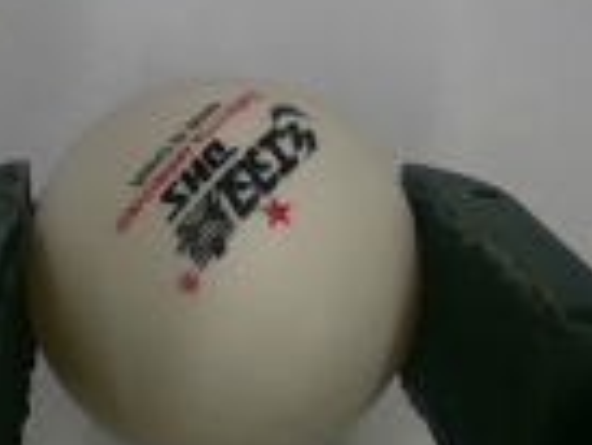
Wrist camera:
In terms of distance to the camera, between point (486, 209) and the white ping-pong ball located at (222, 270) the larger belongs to point (486, 209).
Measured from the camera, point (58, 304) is 3.1 in away.
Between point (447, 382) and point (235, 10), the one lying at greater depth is point (235, 10).
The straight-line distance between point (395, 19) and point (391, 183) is 2.3 in.
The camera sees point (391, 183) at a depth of 3.3 in.
